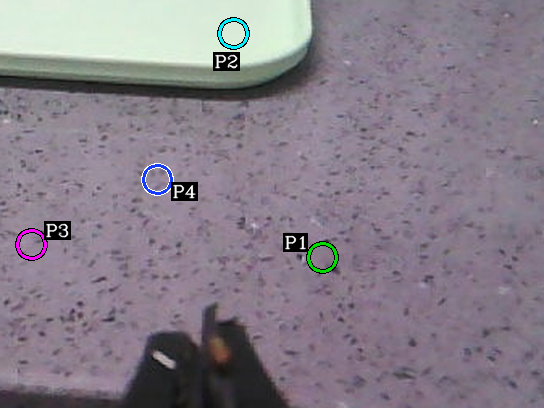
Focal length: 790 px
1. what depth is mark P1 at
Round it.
0.22 meters
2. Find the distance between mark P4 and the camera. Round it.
0.24 meters
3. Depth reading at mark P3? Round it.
0.21 meters
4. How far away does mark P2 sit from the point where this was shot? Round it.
0.32 meters
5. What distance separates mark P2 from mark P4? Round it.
0.10 meters
